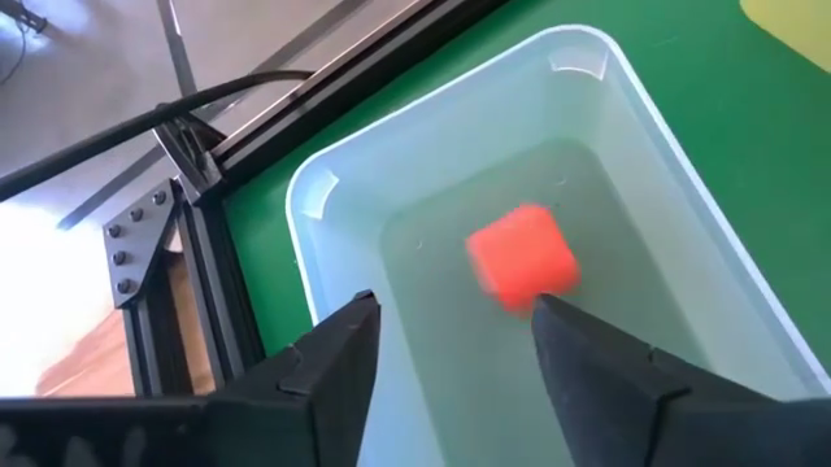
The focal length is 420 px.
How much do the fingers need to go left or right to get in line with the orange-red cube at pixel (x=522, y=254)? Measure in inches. right: 1.1 inches
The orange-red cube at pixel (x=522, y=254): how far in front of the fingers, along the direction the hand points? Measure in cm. 5.2 centimetres
